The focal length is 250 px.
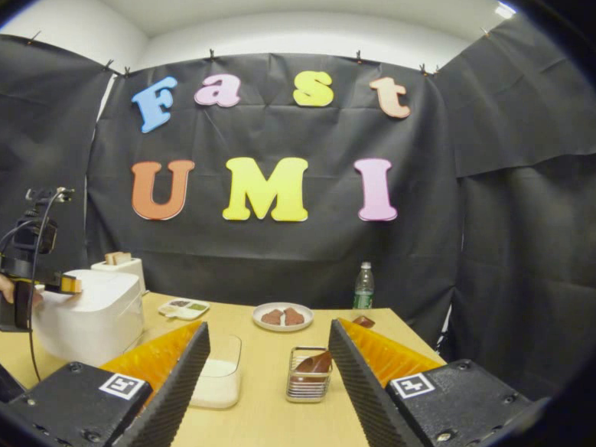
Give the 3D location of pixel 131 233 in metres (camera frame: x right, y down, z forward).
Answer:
(-0.728, 0.045, 0.905)

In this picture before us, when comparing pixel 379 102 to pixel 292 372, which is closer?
pixel 292 372

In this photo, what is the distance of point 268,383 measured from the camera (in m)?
0.39

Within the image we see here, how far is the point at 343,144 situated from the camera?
996 mm

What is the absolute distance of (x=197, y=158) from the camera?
968 mm

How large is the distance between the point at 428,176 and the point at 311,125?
1.890 ft

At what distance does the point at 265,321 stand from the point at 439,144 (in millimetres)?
1121

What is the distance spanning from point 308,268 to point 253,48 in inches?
51.09

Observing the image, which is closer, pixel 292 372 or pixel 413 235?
pixel 292 372

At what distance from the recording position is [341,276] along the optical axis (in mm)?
976

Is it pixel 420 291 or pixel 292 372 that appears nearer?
pixel 292 372

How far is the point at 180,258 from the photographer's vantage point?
93.8cm

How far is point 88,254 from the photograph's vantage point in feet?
2.77

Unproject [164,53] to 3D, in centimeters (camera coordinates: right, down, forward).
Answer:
(-72.9, -115.2, 93.5)

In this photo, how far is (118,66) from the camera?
2.781 ft

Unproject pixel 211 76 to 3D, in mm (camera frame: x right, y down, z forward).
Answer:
(-397, -834, 958)

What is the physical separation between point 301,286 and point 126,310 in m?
0.70

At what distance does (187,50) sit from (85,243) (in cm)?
131.6

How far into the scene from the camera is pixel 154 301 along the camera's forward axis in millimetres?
762

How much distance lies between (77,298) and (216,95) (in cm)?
109.6

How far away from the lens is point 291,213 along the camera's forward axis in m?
0.99
